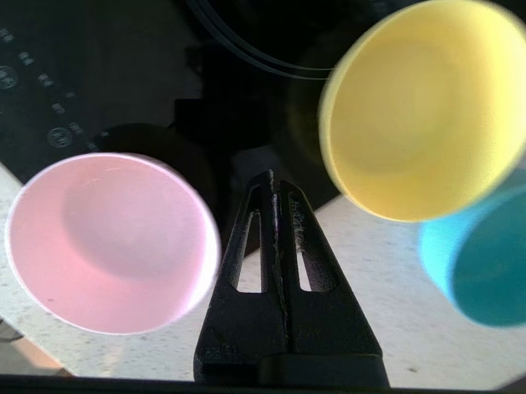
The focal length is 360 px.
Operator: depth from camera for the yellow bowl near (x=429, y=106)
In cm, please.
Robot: It's roughly 22.6 cm from the lens.
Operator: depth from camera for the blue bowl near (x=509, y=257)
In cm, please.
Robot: It's roughly 27.9 cm from the lens.
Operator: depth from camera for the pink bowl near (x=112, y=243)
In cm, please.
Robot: It's roughly 26.2 cm from the lens.
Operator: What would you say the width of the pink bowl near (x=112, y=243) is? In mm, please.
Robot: My estimate is 130 mm.
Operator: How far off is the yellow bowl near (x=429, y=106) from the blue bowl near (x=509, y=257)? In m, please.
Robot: Just about 0.152 m.
